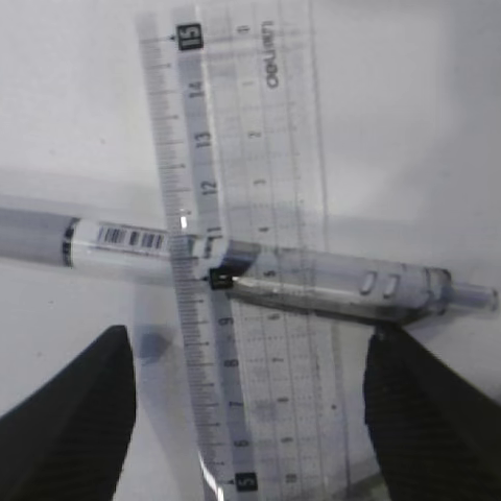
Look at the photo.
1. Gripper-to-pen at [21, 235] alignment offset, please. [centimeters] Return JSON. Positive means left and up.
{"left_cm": 5.0, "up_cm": 2.5}
